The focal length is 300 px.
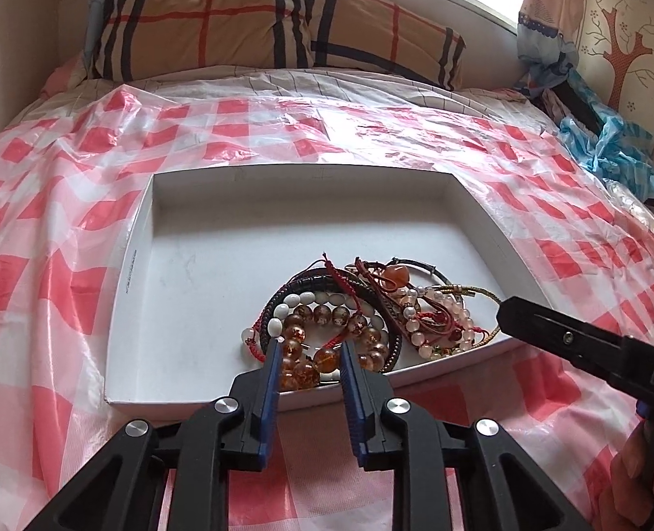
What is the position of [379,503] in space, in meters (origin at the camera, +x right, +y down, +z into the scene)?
(0.028, 0.114, 0.108)

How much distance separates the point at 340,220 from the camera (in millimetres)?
254

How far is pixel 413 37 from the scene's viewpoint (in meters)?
0.74

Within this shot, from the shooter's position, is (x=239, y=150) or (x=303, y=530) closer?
(x=303, y=530)

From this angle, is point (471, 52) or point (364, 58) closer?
point (364, 58)

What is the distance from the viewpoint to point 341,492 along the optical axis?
4.43 inches

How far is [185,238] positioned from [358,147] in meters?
0.28

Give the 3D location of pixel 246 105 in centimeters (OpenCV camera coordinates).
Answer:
(-14.5, -30.1, 48.6)

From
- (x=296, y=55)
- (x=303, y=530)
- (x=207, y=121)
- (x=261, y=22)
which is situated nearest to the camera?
(x=303, y=530)

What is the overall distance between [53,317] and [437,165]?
422mm

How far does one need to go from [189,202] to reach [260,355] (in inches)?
5.93

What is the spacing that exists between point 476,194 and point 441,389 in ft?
0.78

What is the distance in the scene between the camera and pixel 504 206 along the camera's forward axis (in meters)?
0.29

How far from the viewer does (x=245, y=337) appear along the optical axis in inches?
6.39

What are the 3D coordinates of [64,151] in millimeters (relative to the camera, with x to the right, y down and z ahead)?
(-349, -159, 261)

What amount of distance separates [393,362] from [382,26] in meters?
0.97

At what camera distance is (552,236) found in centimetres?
28.4

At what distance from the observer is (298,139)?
0.37 m

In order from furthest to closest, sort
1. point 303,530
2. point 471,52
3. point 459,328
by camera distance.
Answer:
point 471,52 → point 459,328 → point 303,530

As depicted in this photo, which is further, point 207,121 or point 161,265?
point 207,121

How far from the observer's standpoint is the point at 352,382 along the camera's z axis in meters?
0.09

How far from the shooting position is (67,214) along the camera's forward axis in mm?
191

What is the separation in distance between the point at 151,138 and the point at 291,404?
1.454 feet
